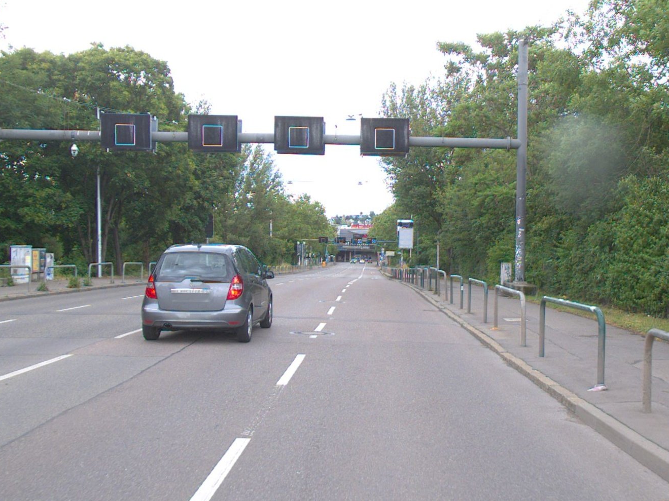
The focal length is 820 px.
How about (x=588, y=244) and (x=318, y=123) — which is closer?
(x=588, y=244)

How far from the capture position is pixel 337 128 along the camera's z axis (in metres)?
30.8

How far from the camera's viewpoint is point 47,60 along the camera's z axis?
4479 cm

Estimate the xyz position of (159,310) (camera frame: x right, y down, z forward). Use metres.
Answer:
(-2.64, 0.86, 12.60)

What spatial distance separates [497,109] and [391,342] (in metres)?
26.9

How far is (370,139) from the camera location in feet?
98.8

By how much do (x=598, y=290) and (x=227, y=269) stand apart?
1389 cm

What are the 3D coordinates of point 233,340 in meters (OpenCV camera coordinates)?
(-1.57, 1.33, 12.85)

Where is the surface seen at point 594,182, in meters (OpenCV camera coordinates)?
(8.27, -2.08, 25.60)

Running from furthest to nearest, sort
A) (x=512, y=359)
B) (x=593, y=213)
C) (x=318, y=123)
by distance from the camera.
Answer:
1. (x=318, y=123)
2. (x=593, y=213)
3. (x=512, y=359)

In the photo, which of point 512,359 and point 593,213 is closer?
point 512,359

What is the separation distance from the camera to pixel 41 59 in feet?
146

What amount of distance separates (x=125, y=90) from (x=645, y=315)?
31888 millimetres

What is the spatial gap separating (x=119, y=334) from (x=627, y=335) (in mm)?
9288

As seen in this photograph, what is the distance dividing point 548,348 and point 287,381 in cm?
512

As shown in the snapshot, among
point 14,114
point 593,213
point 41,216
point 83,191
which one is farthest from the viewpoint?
point 83,191

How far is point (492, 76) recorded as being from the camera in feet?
130

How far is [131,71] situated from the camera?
143 ft

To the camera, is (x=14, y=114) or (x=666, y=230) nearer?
(x=666, y=230)

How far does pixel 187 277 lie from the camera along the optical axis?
12.7 m

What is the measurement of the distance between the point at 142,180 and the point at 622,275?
2993cm

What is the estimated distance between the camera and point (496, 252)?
150ft

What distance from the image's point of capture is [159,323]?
12513mm
